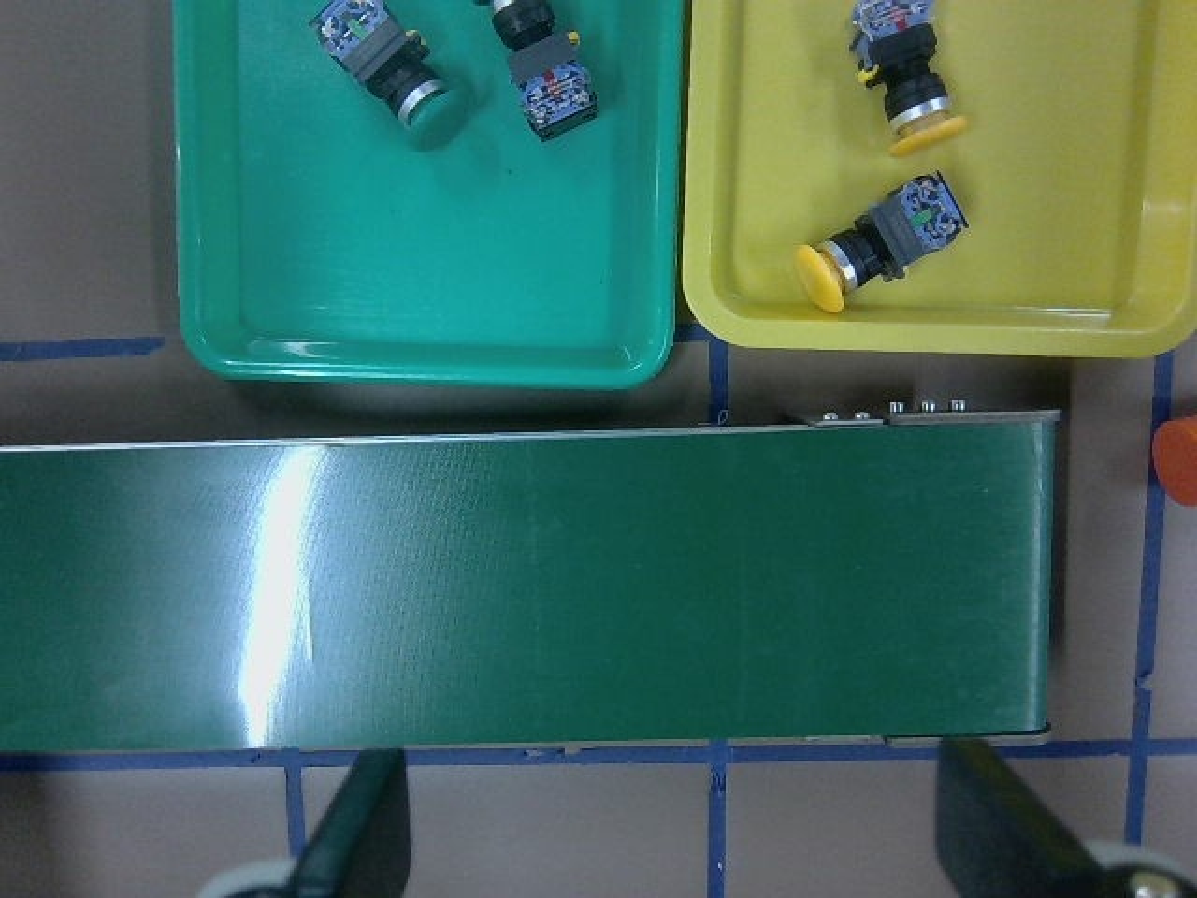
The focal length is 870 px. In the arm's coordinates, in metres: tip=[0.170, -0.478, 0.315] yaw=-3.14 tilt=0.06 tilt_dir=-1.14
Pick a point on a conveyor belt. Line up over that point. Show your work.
Conveyor belt: pixel (524, 599)
Going straight down, the gripper lands at: (642, 541)
Error right in the image ≈ -0.056 m
Error up in the image ≈ -0.027 m
Image right, in the arm's axes = (cos(yaw), sin(yaw)) = (cos(-3.14), sin(-3.14)) = (-1.000, -0.002)
Image up, in the arm's axes = (-sin(yaw), cos(yaw)) = (0.002, -1.000)
Move = error right · image right + error up · image up = -0.056 · (-1.000, -0.002) + (-0.027) · (0.002, -1.000) = (0.056, 0.027) m
Target = tip + move = (0.170, -0.478) + (0.056, 0.027) = (0.226, -0.451) m
Length of the move = √(0.056² + 0.027²) = 0.062 m
Lined up before moving (within 0.02 m)? 0.062 ≥ 0.02, so no
